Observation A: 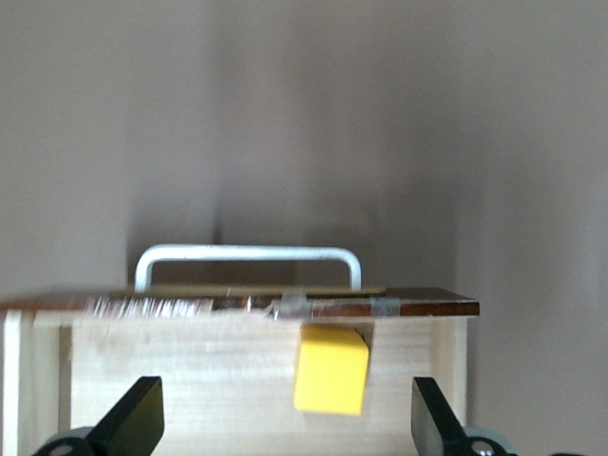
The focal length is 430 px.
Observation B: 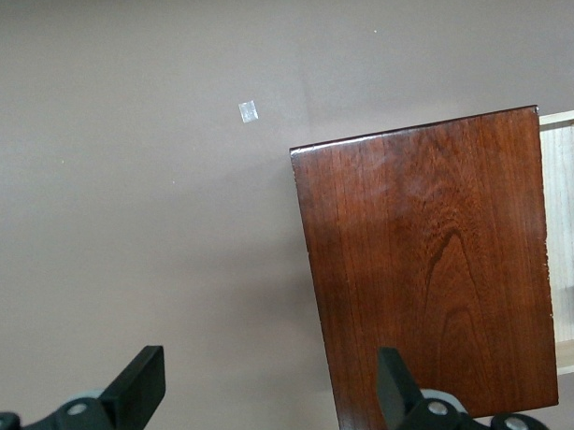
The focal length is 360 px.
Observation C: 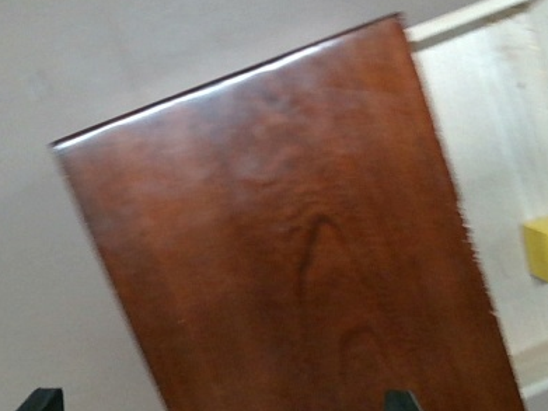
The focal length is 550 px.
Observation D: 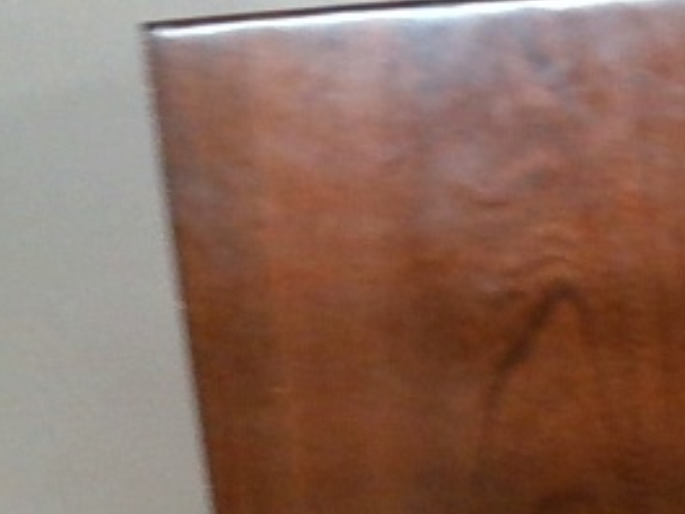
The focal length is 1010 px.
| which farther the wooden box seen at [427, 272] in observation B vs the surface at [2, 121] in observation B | the surface at [2, 121] in observation B |
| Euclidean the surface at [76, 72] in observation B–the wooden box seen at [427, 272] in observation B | 23.3 inches |
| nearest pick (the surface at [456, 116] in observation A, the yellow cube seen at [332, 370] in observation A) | the yellow cube seen at [332, 370] in observation A |
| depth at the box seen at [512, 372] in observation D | 16.0 inches |
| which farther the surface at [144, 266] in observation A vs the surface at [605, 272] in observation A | the surface at [605, 272] in observation A |
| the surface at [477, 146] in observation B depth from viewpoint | 14.5 inches |
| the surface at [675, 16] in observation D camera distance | 14.5 inches |
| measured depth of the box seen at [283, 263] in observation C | 15.4 inches |
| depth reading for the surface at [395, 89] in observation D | 15.5 inches |
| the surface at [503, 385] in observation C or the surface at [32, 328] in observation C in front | the surface at [503, 385] in observation C |
